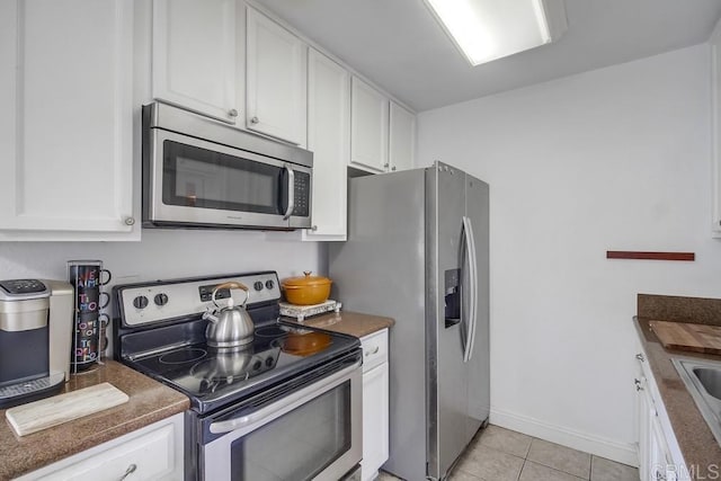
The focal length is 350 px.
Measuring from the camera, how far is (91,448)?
80 centimetres

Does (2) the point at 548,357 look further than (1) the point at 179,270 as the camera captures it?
Yes

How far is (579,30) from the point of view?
177 cm

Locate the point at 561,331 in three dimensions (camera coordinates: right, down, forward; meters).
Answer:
(1.32, 0.60, 2.29)

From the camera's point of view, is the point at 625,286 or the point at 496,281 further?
the point at 496,281

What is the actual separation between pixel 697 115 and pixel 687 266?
0.83 metres

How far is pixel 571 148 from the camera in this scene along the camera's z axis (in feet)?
7.45

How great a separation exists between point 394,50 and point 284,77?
0.68 meters

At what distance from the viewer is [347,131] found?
2.07 metres

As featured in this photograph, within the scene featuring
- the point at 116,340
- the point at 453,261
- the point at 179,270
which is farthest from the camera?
the point at 453,261

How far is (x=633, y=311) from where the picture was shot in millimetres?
2074

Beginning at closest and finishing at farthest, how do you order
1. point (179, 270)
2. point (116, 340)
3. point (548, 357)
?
point (116, 340) → point (179, 270) → point (548, 357)

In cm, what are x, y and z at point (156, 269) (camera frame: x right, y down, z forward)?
(-88, 13, 150)

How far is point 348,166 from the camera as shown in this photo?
2.10 meters

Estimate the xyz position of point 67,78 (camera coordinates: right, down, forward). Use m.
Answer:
(-0.85, -0.47, 1.00)

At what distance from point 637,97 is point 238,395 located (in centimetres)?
263

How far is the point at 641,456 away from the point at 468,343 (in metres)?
0.92

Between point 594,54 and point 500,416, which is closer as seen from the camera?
point 594,54

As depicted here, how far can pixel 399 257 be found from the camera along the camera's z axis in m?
1.92

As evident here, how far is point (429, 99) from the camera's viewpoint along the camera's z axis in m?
2.62

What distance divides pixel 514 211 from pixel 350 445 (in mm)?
1842

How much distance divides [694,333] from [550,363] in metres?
0.86

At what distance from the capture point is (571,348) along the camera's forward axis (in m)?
2.26
